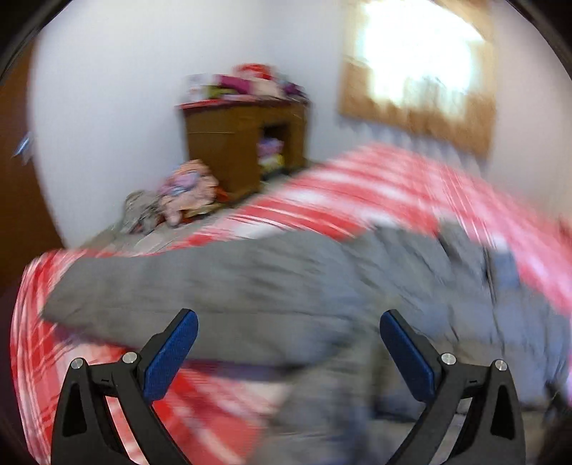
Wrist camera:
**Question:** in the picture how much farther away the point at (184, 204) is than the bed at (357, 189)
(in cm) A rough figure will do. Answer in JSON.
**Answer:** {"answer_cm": 84}

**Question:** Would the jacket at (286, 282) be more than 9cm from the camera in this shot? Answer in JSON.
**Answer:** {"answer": true}

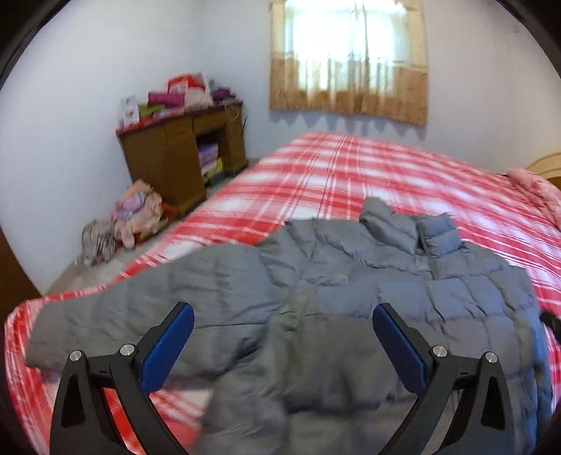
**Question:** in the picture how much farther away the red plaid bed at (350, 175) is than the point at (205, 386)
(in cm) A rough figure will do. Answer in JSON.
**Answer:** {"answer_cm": 40}

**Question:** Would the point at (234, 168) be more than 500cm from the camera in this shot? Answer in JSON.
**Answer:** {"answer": false}

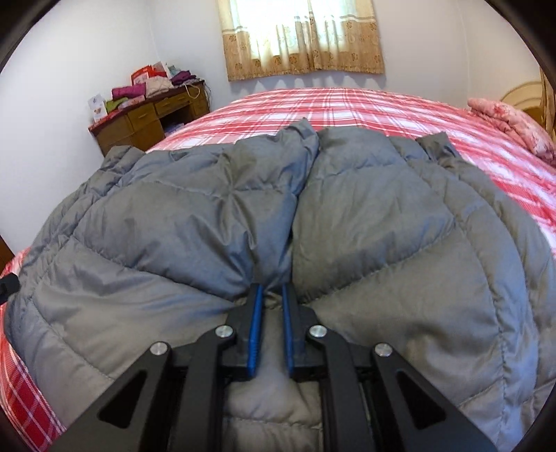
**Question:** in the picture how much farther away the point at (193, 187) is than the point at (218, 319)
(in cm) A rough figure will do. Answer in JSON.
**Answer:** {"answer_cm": 5}

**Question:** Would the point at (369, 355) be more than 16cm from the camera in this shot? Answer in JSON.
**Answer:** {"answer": false}

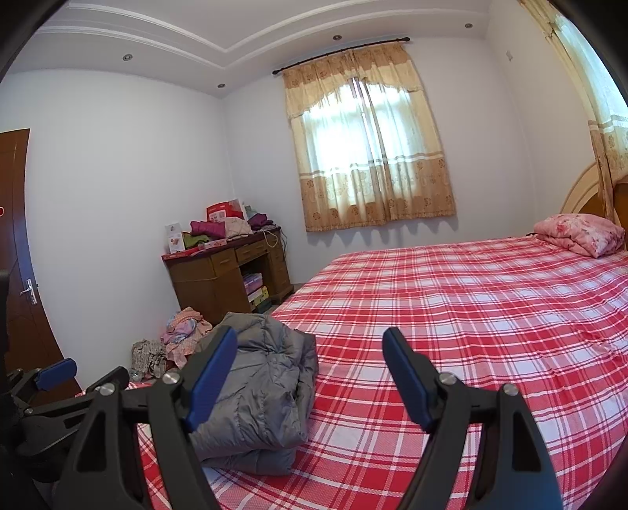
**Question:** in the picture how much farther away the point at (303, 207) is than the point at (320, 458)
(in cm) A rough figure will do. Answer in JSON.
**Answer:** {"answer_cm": 214}

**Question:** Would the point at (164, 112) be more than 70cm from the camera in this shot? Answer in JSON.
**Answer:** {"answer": true}

